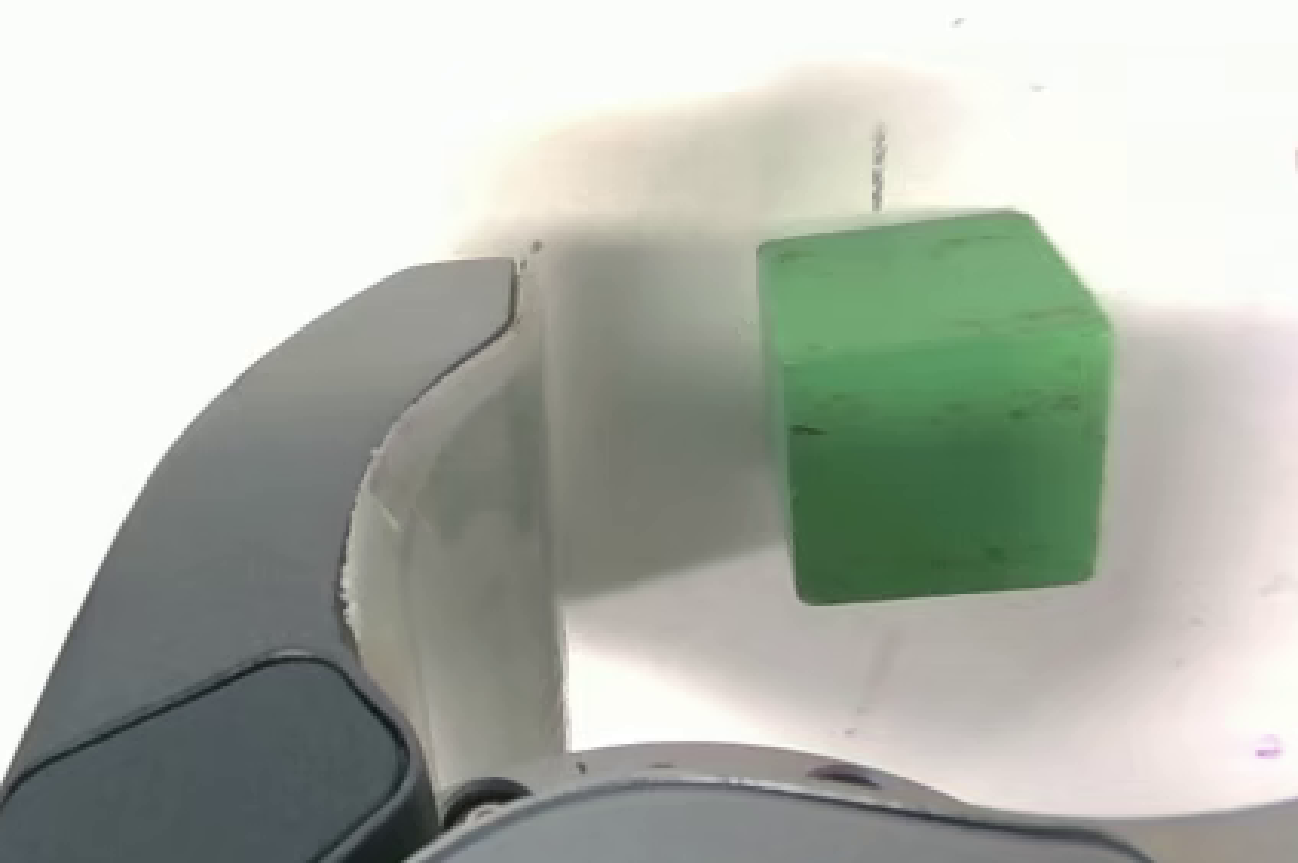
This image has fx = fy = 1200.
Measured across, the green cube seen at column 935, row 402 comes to 4.0 centimeters.
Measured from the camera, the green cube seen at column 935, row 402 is 14.8 centimeters away.
